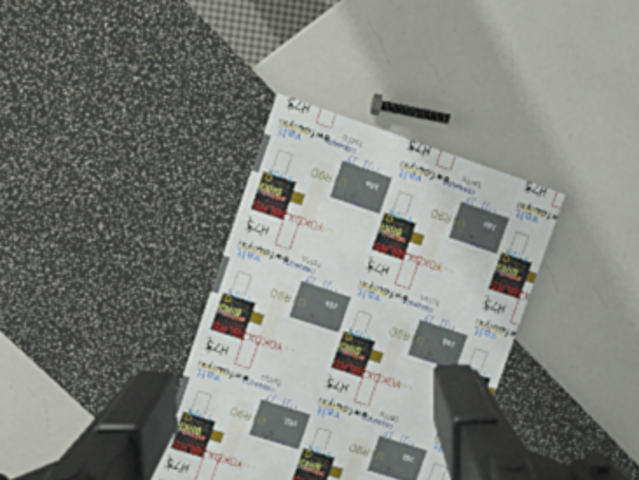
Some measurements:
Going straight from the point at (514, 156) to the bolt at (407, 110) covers 82 millimetres.
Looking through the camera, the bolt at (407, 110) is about 453 millimetres away.
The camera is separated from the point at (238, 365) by 473 millimetres.
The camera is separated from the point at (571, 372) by 482 millimetres.
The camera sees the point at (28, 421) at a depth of 476 millimetres.
